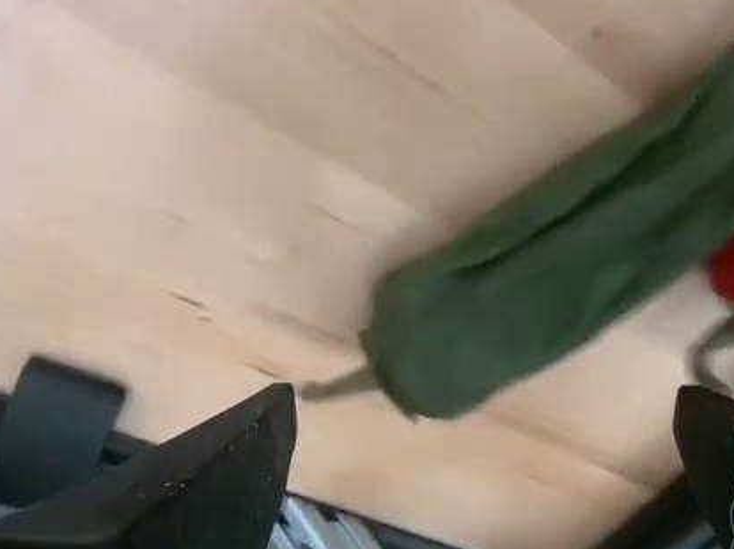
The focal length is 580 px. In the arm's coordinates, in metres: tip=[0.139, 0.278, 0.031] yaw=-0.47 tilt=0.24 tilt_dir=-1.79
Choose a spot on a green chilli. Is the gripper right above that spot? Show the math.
Green chilli: at (639, 216)
Spot straight below the gripper: (485, 358)
Error right in the image ~ 0.028 m
Error up in the image ~ 0.030 m
Image right, in the arm's axes = (cos(yaw), sin(yaw)) = (cos(-0.47), sin(-0.47)) = (0.892, -0.453)
Image up, in the arm's axes = (-sin(yaw), cos(yaw)) = (0.453, 0.892)
Move = error right * image right + error up * image up = 0.028 * (0.892, -0.453) + 0.030 * (0.453, 0.892) = (0.039, 0.014) m
New position = tip + move = (0.139, 0.278) + (0.039, 0.014) = (0.178, 0.292) m
Length of the move = sqrt(0.039**2 + 0.014**2) = 0.041 m
Lined up (within 0.02 m)? 0.041 >= 0.02, so no
